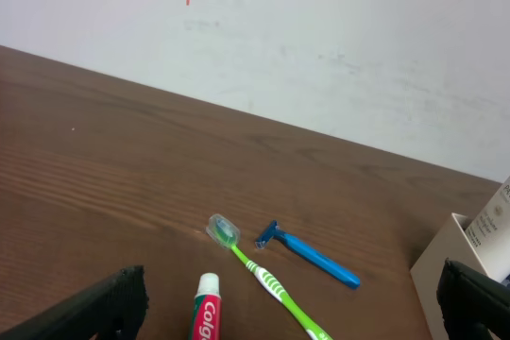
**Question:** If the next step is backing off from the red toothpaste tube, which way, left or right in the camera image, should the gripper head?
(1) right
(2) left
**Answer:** (1) right

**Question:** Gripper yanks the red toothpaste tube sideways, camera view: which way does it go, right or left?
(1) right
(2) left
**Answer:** (1) right

